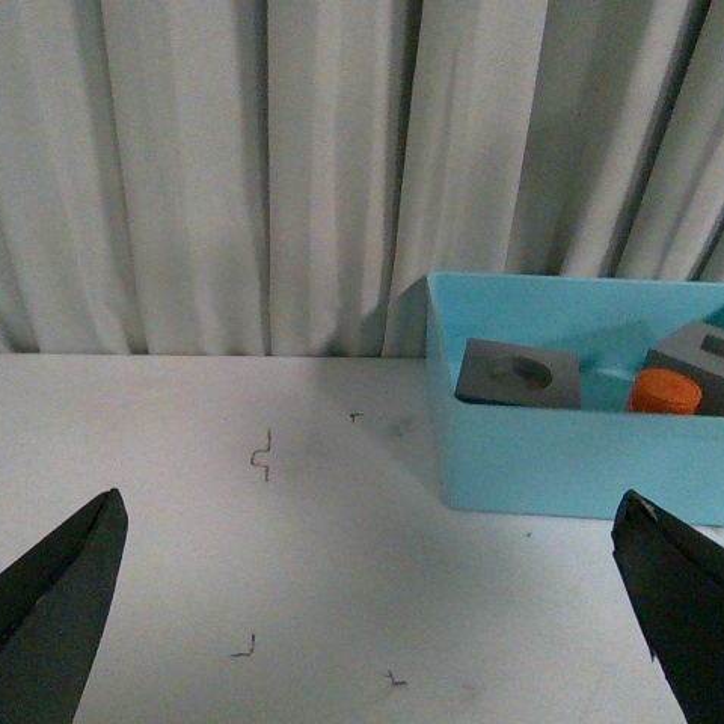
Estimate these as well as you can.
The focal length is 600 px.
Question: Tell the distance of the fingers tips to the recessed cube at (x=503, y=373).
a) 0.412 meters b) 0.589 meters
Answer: a

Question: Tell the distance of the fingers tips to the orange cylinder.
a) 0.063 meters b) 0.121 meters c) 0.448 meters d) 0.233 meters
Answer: c

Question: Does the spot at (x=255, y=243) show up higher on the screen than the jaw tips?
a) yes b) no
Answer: a

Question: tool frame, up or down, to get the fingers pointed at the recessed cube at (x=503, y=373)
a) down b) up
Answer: a

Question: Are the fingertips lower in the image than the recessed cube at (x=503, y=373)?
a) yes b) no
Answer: a

